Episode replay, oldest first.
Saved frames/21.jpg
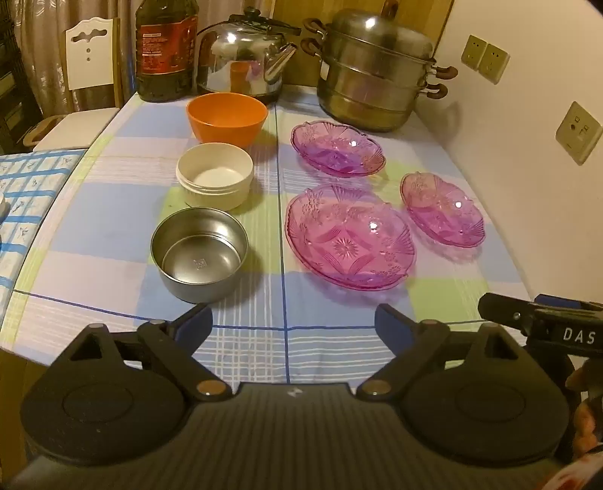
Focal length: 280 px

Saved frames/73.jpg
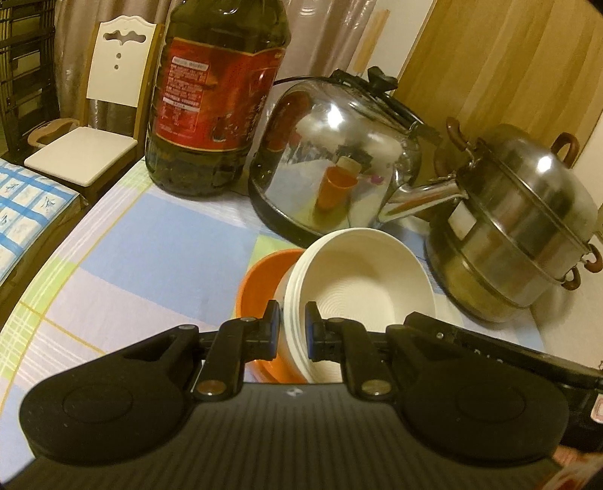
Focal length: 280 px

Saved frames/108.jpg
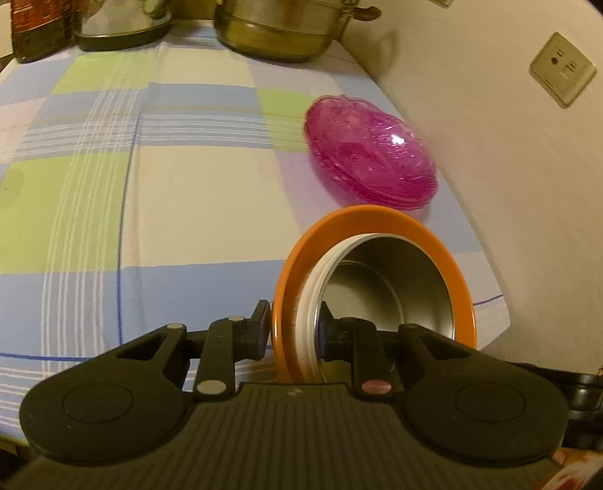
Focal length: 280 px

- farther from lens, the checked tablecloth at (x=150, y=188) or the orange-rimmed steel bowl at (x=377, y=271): checked tablecloth
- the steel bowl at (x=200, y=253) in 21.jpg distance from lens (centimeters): 34.8
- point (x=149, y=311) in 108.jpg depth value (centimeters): 19.7
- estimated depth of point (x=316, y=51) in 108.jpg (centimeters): 46.4
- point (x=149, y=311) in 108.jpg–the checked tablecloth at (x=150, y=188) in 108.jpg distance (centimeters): 12.4
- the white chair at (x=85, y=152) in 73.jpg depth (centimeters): 85.4
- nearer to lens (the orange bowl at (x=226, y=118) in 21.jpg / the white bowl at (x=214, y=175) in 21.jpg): white bowl
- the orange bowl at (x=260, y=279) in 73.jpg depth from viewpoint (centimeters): 23.4
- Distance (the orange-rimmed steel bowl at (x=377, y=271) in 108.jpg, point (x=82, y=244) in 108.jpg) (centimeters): 25.1
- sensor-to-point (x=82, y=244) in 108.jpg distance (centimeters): 20.2
